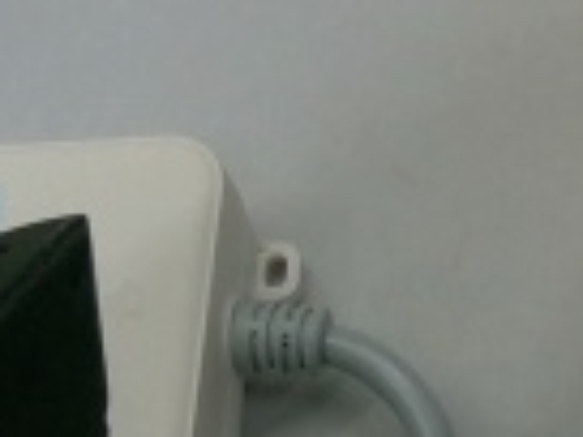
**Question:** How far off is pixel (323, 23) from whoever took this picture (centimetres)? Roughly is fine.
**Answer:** 22 centimetres.

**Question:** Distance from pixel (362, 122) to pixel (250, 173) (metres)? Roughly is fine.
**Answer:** 0.03 metres.

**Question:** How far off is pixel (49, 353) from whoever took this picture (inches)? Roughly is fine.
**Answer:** 3 inches.

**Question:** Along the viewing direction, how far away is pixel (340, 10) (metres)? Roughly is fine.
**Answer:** 0.23 metres.

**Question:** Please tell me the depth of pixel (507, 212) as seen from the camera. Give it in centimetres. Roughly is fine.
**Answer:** 19 centimetres.

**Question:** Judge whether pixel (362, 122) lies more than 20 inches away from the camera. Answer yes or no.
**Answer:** No.

